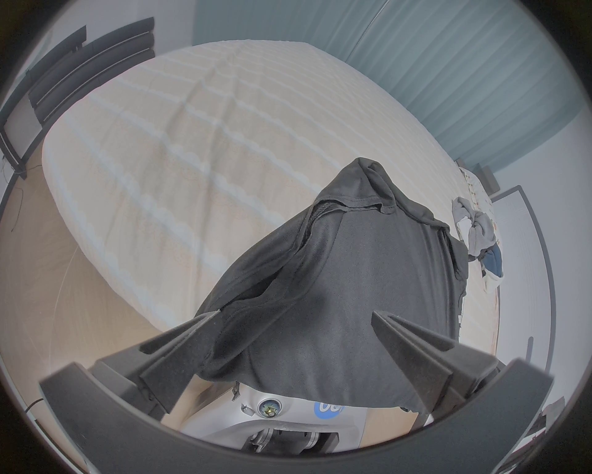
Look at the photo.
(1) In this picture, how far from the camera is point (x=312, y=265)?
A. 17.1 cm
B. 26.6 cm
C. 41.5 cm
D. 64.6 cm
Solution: A. 17.1 cm
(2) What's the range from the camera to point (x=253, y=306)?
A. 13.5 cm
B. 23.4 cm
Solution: A. 13.5 cm
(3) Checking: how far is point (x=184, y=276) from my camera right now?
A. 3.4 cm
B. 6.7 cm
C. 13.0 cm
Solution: C. 13.0 cm
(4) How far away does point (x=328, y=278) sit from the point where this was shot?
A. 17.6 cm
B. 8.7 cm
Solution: A. 17.6 cm
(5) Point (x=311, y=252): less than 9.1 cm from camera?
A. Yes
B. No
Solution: B. No
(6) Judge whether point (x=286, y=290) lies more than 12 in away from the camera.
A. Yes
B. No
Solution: B. No
